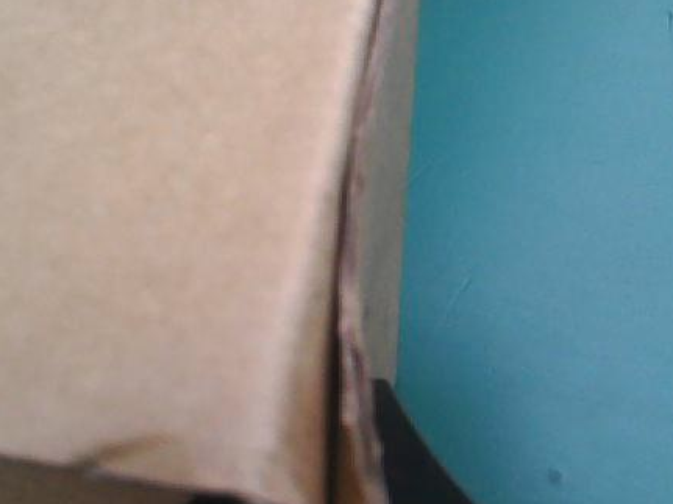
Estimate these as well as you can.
The spot at pixel (422, 258) lies at roughly twenty-seven centimetres from the camera.
The spot at pixel (584, 292) appears at a camera distance of twenty-five centimetres.
Of the spot at pixel (439, 211) and the spot at pixel (566, 503), the one nearer the lens is the spot at pixel (566, 503).
Relative to the camera, the spot at pixel (672, 492) sits at a depth of twenty-three centimetres.
From where the picture was taken, the spot at pixel (497, 70) is about twenty-nine centimetres away.
The distance from the camera to the spot at pixel (500, 264) is twenty-six centimetres.
